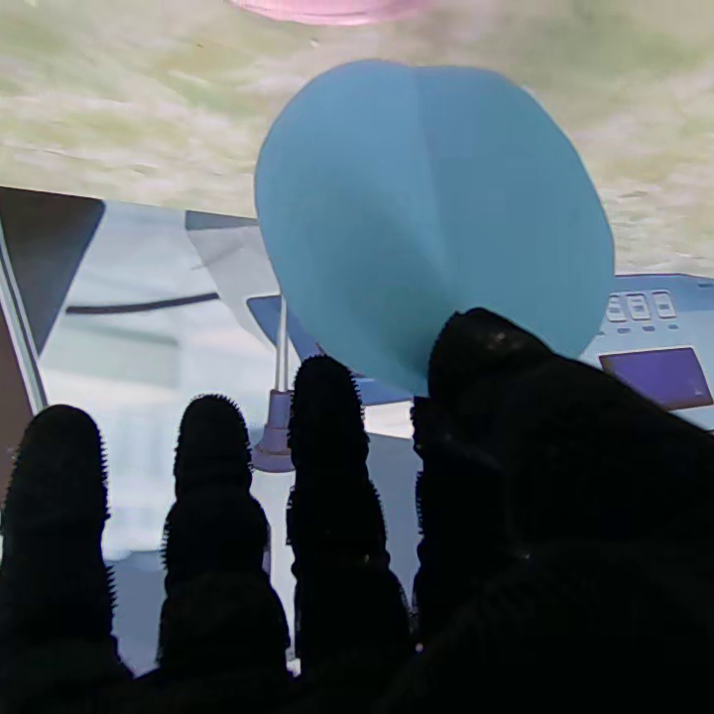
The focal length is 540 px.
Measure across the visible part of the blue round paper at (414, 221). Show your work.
True size ≈ 7.3 cm
Endpoints: (270, 258), (589, 178)
Size in pixels = √((589 - 270)² + (258 - 178)²) = 329 px
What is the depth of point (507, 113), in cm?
11.7
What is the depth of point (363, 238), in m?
0.109
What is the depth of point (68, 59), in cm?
18.3
